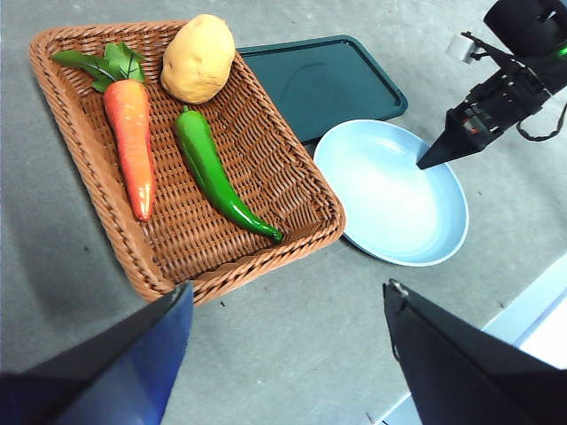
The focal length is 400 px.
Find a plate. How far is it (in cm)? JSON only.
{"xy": [389, 194], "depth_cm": 49.0}
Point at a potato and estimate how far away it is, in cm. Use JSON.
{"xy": [198, 57], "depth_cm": 39.1}
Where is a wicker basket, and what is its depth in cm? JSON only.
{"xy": [257, 262], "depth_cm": 31.7}
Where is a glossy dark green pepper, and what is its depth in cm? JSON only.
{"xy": [213, 173], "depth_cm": 37.4}
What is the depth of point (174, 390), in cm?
31.0
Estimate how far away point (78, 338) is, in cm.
30.6
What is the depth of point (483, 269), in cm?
48.2
